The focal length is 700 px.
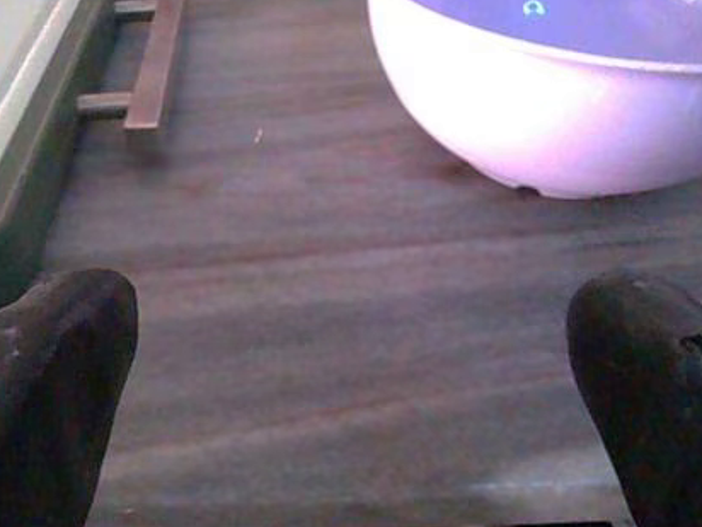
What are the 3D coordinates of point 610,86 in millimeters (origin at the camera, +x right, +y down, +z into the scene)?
(59, -41, 162)

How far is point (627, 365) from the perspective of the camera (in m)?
0.084

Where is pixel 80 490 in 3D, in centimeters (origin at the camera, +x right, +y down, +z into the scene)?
(-3.1, 2.6, 7.8)

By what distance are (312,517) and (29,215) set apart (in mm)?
112

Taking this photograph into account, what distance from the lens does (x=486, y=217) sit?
21.1 centimetres

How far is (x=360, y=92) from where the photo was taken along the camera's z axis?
10.38 inches

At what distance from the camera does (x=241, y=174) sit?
223 mm

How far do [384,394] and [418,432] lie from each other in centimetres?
1.2

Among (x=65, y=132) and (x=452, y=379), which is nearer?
(x=452, y=379)

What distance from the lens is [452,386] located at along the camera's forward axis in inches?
6.46

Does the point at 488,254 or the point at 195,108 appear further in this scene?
the point at 195,108

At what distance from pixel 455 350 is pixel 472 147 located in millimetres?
59

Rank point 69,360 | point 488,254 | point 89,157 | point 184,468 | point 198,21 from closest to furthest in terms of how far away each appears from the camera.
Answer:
point 69,360 < point 184,468 < point 488,254 < point 89,157 < point 198,21

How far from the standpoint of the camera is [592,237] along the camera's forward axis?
20.6 centimetres

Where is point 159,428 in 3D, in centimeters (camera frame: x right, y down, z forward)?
(-4.3, 3.7, 15.2)

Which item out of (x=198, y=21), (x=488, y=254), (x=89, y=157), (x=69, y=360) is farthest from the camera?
(x=198, y=21)

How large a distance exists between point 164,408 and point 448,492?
0.066 m

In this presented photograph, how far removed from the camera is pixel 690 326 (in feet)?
0.259

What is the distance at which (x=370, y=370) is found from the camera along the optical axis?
16.7 centimetres

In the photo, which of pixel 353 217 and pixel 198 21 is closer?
pixel 353 217

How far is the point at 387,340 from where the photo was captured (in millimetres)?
174

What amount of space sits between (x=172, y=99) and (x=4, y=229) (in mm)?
104

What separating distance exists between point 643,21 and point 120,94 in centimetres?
18.6
